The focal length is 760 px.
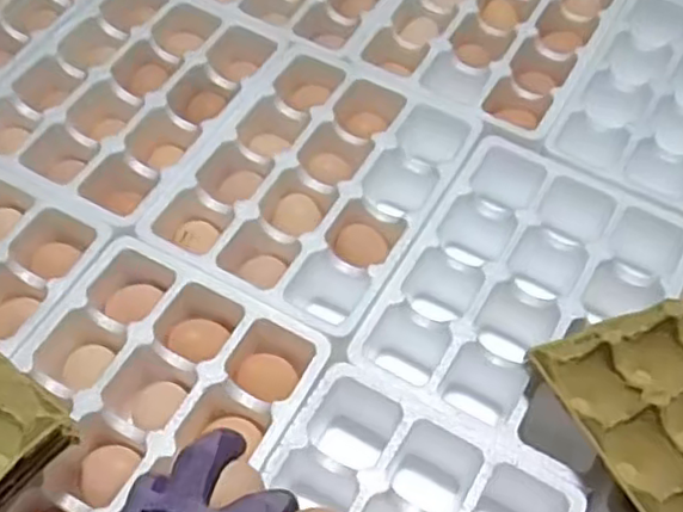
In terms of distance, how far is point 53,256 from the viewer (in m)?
0.58

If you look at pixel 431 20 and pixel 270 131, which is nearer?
pixel 270 131

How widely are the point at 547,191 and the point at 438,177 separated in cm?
8.7

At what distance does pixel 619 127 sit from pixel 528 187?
0.337 ft

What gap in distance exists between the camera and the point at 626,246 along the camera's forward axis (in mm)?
598

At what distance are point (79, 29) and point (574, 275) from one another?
0.48m

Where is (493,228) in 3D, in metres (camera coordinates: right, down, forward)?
(0.117, -0.020, 0.598)

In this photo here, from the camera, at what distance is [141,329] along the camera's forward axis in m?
0.52

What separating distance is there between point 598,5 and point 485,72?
166mm

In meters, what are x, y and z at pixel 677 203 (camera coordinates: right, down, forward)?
(0.263, -0.040, 0.618)

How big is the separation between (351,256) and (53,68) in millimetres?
312

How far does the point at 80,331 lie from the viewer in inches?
22.15

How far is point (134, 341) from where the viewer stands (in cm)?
51.4

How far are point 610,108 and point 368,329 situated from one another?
307mm

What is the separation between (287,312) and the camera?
0.53 meters

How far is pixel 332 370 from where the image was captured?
0.51 m

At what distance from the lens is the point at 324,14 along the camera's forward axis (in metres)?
0.73

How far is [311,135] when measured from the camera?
0.63 metres

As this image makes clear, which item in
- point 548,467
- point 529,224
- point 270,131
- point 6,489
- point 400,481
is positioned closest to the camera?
point 6,489

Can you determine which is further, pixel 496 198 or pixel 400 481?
pixel 496 198

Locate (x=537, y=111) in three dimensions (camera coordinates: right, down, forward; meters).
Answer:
(0.168, -0.123, 0.676)

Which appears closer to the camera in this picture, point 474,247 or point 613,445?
point 613,445

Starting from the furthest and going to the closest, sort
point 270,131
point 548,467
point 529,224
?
1. point 270,131
2. point 529,224
3. point 548,467
